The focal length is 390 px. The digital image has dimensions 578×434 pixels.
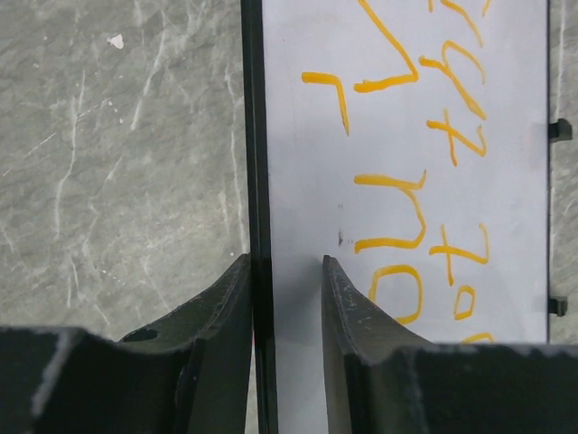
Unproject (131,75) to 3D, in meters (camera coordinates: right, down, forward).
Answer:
(-0.124, -0.112, 0.314)

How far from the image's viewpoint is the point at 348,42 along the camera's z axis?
6.45 inches

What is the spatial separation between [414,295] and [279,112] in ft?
0.350

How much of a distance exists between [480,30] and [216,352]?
0.209m

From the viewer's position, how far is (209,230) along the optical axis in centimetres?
32.3

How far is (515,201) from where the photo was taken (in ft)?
0.720

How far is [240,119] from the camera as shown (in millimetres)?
321

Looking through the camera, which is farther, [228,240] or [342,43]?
[228,240]

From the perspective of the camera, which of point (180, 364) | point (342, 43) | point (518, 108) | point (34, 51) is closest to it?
point (180, 364)

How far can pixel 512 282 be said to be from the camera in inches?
8.80

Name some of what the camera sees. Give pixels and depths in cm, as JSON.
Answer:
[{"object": "letters", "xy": [420, 214], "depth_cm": 18.6}]

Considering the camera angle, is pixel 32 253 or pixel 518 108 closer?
pixel 518 108

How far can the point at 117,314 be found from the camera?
320 mm

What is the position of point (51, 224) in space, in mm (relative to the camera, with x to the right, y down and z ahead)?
(-187, 6, 313)

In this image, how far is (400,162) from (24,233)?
293 millimetres

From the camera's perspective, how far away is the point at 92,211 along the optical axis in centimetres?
31.5

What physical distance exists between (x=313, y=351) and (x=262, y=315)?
0.028 m

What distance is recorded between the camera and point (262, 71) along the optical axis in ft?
0.492
